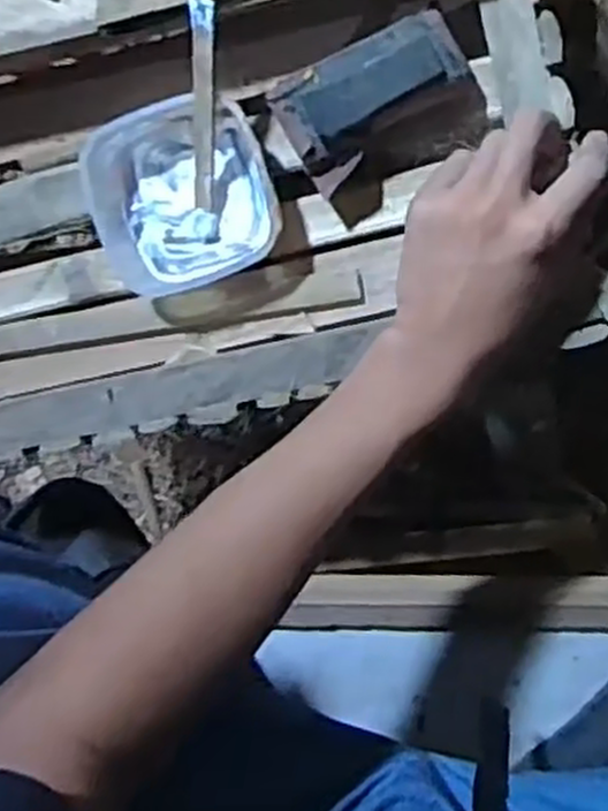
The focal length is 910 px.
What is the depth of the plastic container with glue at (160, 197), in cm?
49.7
